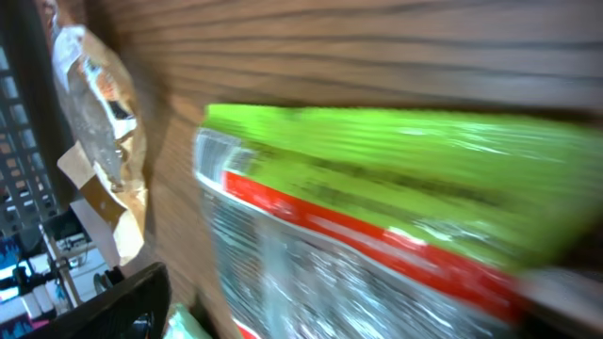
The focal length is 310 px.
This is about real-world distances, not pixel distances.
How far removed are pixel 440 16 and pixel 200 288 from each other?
0.838 feet

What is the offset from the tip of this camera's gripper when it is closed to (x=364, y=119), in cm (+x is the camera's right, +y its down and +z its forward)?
(2.1, -5.1, 0.4)

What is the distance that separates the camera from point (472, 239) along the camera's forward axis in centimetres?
7.7

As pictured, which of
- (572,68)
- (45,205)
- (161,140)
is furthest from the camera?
(45,205)

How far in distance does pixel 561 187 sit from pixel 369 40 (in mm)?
61

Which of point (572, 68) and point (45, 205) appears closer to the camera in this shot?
point (572, 68)

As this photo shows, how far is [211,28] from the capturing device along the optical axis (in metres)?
0.143

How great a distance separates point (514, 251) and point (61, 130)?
1.858 ft

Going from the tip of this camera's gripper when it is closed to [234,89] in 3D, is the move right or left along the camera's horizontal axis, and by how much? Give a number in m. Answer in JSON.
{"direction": "left", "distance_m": 0.030}

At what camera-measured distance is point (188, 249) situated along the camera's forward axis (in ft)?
0.809

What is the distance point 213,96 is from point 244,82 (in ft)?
0.096

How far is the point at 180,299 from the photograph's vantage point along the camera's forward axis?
305mm

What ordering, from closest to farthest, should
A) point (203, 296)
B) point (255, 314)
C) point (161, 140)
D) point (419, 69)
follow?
point (419, 69)
point (255, 314)
point (161, 140)
point (203, 296)

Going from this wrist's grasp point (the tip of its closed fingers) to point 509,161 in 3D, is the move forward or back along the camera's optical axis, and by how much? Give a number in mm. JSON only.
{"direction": "back", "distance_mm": 22}

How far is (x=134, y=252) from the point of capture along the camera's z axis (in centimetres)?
29.6

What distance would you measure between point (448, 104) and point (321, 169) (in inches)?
1.84

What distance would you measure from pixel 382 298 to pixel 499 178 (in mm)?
51

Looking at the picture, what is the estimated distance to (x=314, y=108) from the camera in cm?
11.3

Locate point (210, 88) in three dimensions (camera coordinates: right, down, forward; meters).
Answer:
(-0.045, -0.041, 0.157)

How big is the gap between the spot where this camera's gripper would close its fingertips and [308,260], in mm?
25

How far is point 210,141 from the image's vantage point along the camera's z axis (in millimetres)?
153

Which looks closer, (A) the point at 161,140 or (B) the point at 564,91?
(B) the point at 564,91

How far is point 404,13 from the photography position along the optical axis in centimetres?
8.2

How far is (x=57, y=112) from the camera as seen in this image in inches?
17.58

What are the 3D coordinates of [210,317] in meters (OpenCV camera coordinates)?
(-0.075, 0.127, 0.259)

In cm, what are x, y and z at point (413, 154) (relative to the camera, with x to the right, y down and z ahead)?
(3.3, -0.4, 8.9)

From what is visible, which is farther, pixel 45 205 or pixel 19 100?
pixel 45 205
